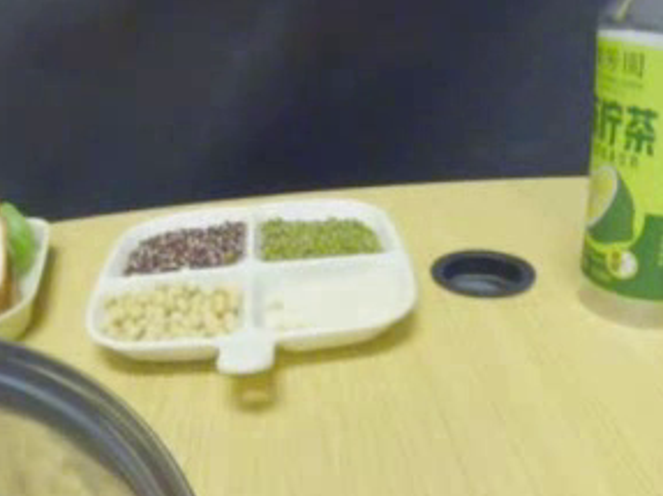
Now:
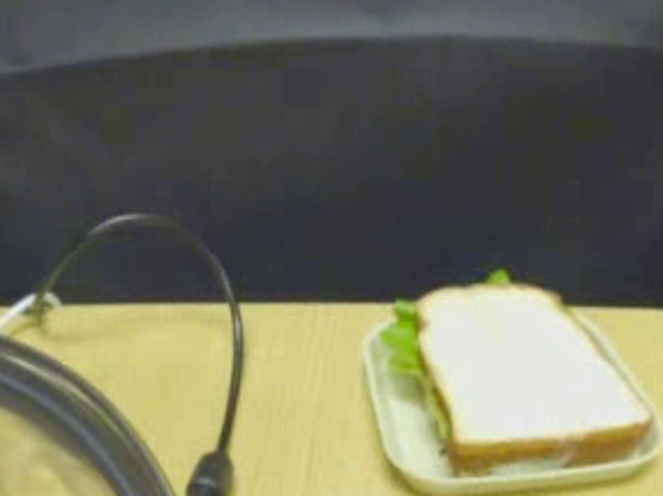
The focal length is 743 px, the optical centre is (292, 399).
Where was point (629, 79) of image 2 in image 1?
[145, 1]
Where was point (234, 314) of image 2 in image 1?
out of view
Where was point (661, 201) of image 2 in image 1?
[208, 112]
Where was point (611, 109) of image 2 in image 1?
[131, 34]
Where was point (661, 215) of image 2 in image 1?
[212, 126]
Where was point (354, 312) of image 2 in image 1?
out of view
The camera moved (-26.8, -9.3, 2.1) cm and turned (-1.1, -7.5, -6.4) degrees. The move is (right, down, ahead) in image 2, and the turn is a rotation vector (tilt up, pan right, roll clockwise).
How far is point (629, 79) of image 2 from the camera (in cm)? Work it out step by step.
Same point in image 1: (145, 1)
Lens distortion: too large to triangulate
Depth by eye ≈ 48.1 cm
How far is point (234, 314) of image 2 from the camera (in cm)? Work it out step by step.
Same point in image 1: out of view, so can't triangulate
Depth by eye ≈ 47.1 cm
